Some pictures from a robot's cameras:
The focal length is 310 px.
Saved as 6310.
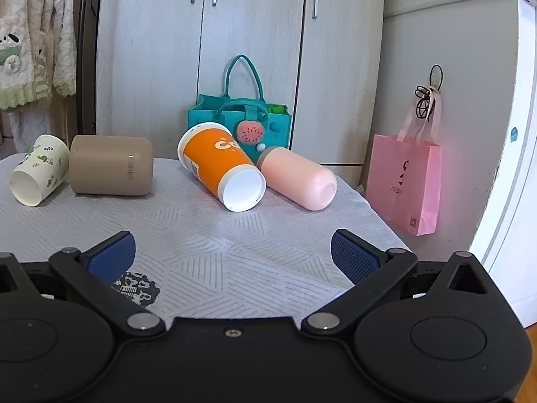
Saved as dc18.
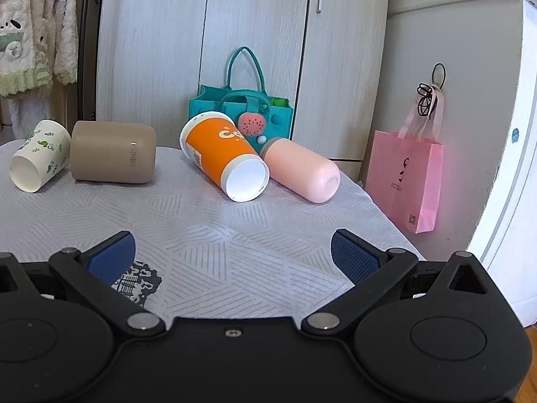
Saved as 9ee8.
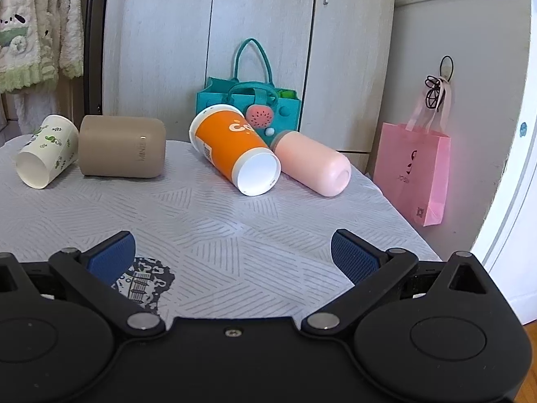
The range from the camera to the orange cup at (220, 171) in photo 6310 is 14.4 inches.
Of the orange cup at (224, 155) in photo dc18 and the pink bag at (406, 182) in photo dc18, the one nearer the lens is the orange cup.
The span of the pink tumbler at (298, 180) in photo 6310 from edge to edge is 2.3 inches.
